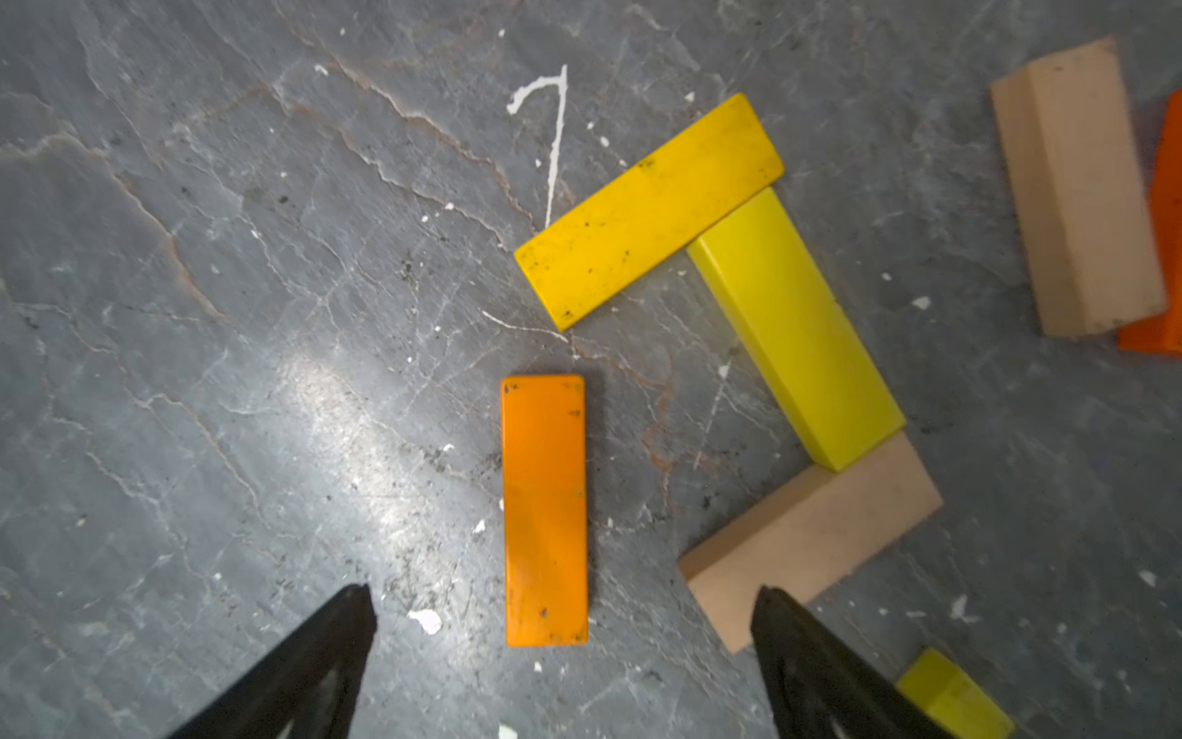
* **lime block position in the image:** (793, 332)
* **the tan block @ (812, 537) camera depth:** 141 millimetres
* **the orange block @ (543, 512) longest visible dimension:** 85 millimetres
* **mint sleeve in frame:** No
